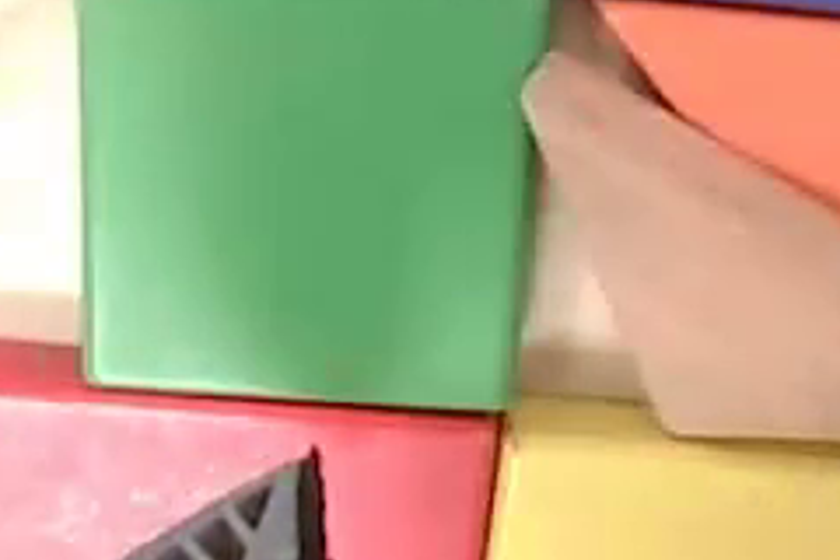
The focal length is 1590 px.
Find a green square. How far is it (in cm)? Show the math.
Location: (302, 134)
Edge pixels: (86, 168), (526, 198)
Apparent size = √((526 - 86)² + (198 - 168)²) = 441 px
Physical size ≈ 3.4 cm
Depth = focal length × physical size / apparent size = 1590 × 3.4 / 441 = 12.3 cm
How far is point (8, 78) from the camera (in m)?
0.121
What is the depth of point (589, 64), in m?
0.122
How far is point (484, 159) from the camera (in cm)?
12.2
